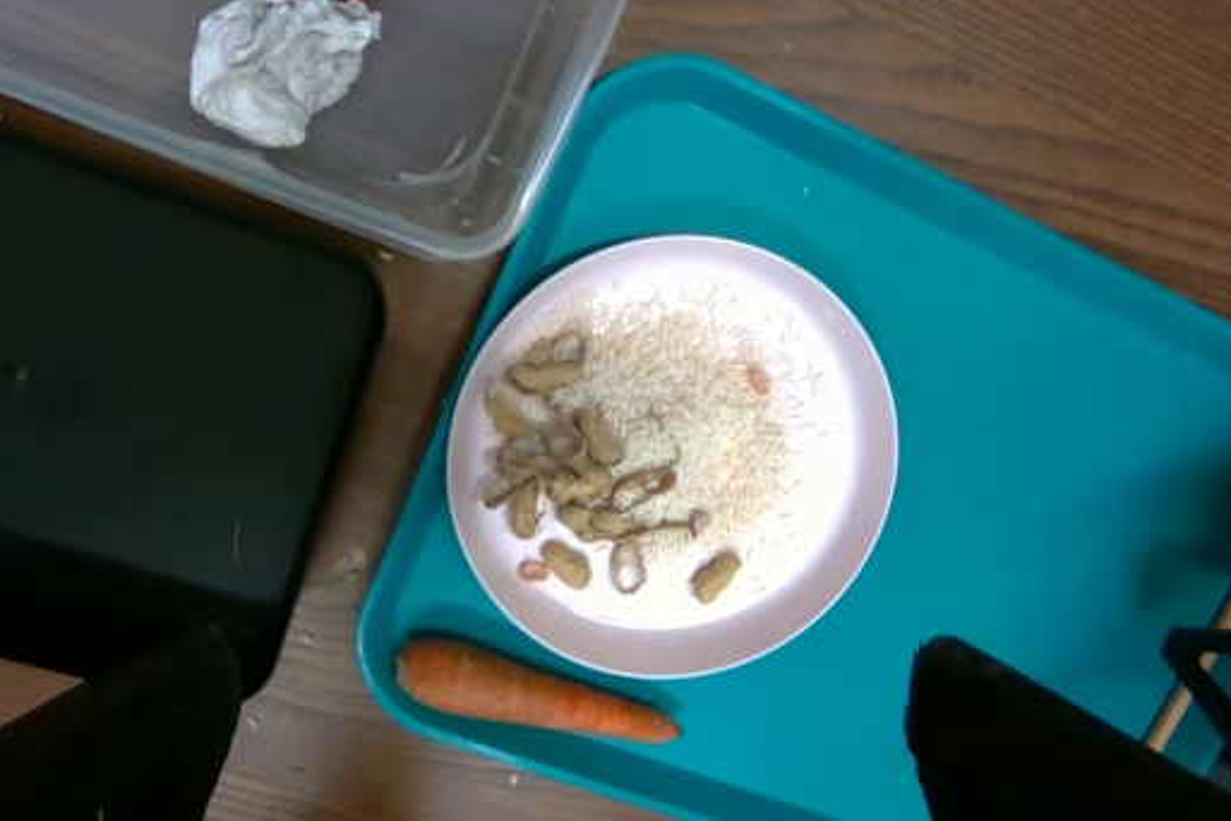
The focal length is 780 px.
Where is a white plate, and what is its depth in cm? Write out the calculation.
Location: (677, 637)
Edge pixels: (449, 456), (896, 456)
Span in pixels = 896 - 449 = 447 px
True span: about 18.5 cm
Distance from the camera = focal length * true span / span in pixels = 780 * 18.5 / 447 = 32.3 cm
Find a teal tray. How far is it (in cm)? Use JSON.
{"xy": [1114, 423], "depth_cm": 35.7}
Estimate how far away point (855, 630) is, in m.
0.362
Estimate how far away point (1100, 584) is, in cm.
37.2
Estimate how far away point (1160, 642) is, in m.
0.381
